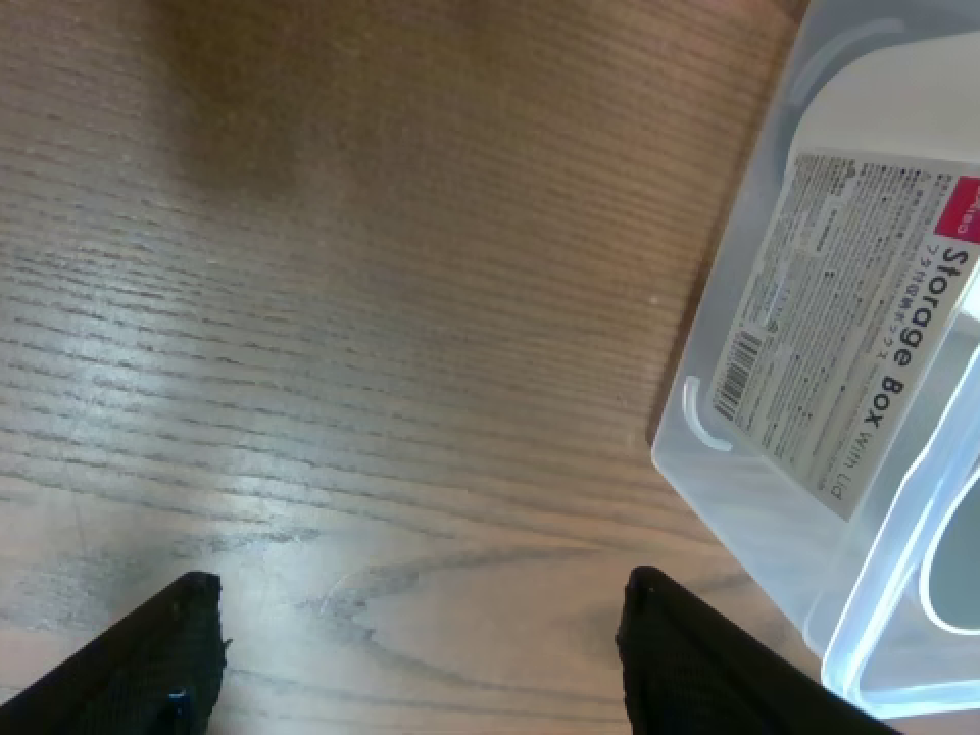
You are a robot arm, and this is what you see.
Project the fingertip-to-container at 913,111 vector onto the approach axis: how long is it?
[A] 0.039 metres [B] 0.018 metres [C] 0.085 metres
C
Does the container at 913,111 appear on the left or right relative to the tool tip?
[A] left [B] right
B
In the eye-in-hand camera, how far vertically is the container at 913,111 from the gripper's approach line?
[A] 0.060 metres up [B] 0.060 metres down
A
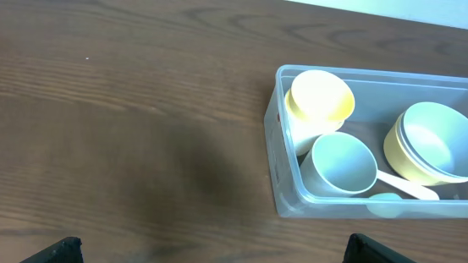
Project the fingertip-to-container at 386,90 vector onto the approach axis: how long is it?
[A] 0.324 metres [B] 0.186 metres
A
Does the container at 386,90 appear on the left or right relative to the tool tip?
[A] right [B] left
A
